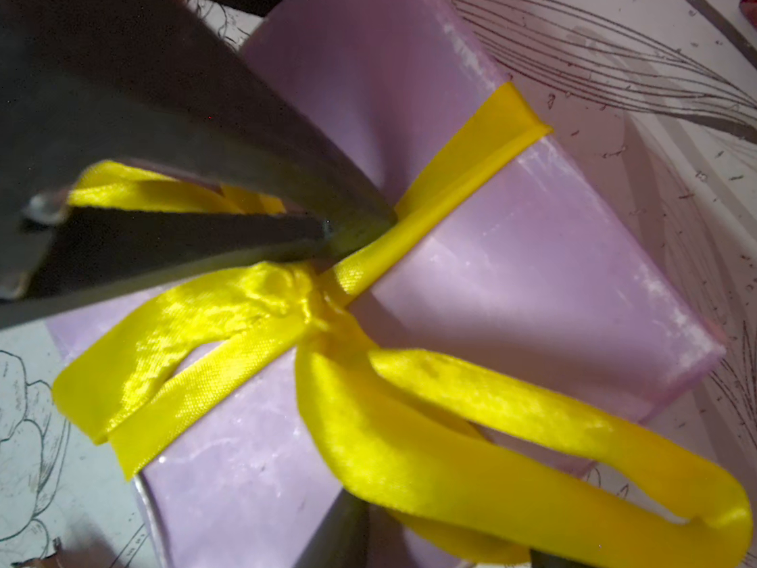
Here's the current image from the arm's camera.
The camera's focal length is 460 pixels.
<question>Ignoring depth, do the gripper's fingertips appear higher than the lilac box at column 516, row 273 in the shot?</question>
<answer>No.</answer>
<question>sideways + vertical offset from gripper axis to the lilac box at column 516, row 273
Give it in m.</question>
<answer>It's 0.015 meters right and 0.037 meters up in the gripper's frame.</answer>
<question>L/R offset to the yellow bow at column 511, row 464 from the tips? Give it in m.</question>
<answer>From here, 0.011 meters right.</answer>
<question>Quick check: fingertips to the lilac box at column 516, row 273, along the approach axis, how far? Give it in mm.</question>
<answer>The lilac box at column 516, row 273: 28 millimeters.</answer>
